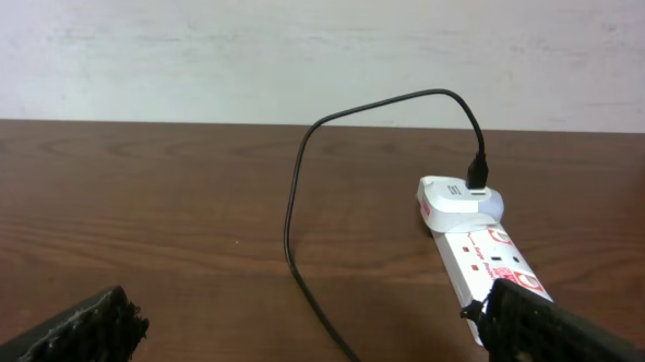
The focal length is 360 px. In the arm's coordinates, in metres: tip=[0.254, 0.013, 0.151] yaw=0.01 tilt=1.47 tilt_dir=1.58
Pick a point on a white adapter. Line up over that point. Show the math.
White adapter: at (461, 212)
Spot straight below the gripper: below the picture
Offset right in the picture ≈ 0.140 m
Offset up in the picture ≈ 0.199 m
Picture right, in the arm's axes = (cos(yaw), sin(yaw)) = (cos(0.01), sin(0.01)) = (1.000, 0.010)
Picture up, in the arm's axes = (-sin(yaw), cos(yaw)) = (-0.010, 1.000)
Move = offset right · picture right + offset up · picture up = 0.140 · (1.000, 0.010) + 0.199 · (-0.010, 1.000) = (0.138, 0.200) m
Goal = tip + move = (0.254, 0.013) + (0.138, 0.200) = (0.392, 0.213) m
Length of the move = √(0.138² + 0.200²) = 0.243 m
Lined up to begin with (within 0.02 m)? 0.243 ≥ 0.02, so no
